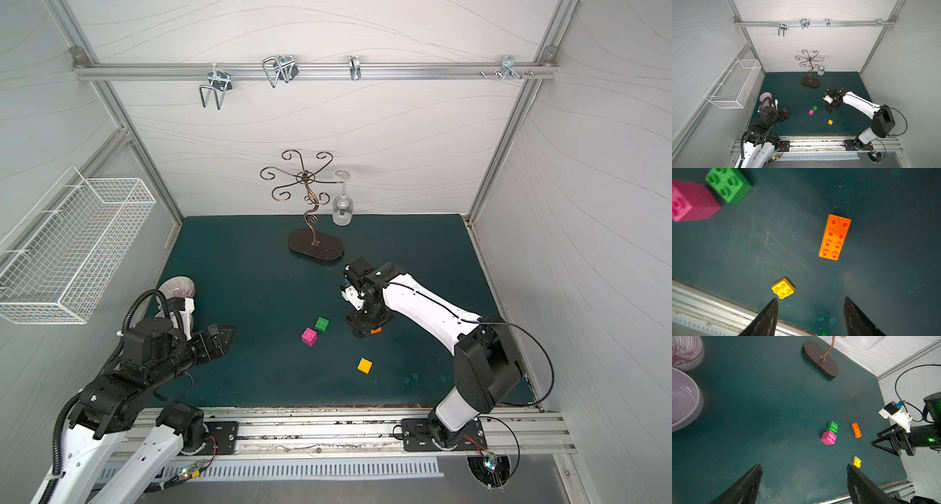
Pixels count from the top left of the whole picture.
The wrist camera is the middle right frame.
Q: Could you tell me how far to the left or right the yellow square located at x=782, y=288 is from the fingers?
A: Left: 4.8 centimetres.
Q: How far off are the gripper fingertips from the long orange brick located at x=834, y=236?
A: 9.4 centimetres.
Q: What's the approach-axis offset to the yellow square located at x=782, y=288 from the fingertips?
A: 7.1 centimetres.
